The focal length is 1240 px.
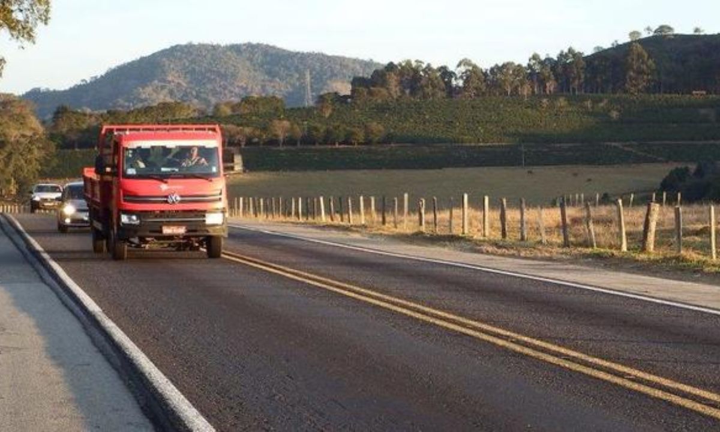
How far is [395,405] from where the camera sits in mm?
8867

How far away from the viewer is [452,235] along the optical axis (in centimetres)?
3216

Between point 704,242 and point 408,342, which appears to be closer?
point 408,342

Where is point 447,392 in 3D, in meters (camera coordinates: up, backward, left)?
(-1.33, -9.34, -0.66)

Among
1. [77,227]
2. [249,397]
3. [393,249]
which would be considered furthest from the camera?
[77,227]

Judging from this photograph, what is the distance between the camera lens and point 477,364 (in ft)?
34.8

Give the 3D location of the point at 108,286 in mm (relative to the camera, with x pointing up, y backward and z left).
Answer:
(-1035, -18234, 3695)

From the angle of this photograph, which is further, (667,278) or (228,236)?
(228,236)

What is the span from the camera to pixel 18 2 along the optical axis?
131 ft

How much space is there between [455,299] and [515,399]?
705 cm

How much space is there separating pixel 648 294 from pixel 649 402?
7985 millimetres

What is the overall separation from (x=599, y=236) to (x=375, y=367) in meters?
21.1

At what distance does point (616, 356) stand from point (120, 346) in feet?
15.2

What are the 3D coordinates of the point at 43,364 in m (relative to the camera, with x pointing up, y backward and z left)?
(-1.32, -11.00, 2.80)

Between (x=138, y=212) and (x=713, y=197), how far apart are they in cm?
4264

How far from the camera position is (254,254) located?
25062mm

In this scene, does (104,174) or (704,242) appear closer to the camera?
(104,174)

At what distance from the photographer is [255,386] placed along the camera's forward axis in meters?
9.75

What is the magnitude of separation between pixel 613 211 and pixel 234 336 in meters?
36.7

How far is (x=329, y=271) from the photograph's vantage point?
20.6 m

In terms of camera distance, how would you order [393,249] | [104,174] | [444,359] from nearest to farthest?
[444,359]
[104,174]
[393,249]

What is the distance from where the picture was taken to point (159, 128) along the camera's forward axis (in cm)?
2381

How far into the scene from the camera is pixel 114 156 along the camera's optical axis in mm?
23516
